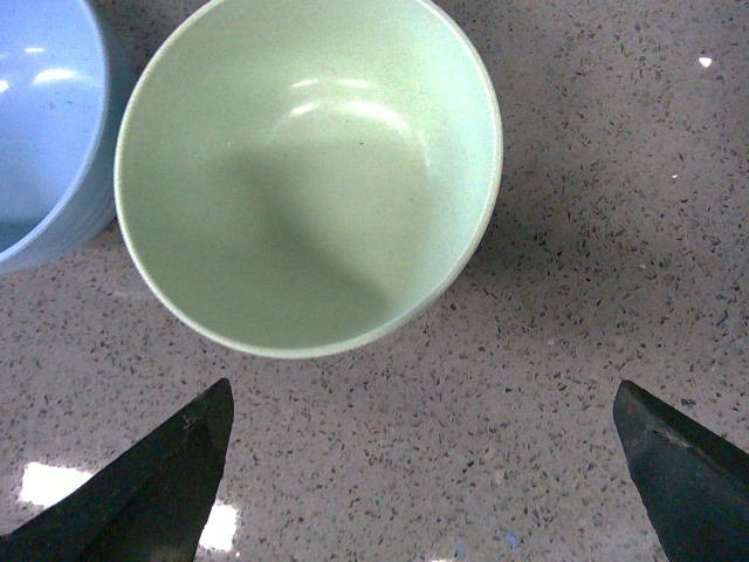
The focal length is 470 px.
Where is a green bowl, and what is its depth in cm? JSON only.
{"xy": [306, 176], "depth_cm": 20.9}
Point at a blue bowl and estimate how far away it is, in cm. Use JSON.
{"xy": [41, 117], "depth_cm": 23.8}
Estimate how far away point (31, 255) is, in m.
0.175
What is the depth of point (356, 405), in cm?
19.7
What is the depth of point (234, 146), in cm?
19.9
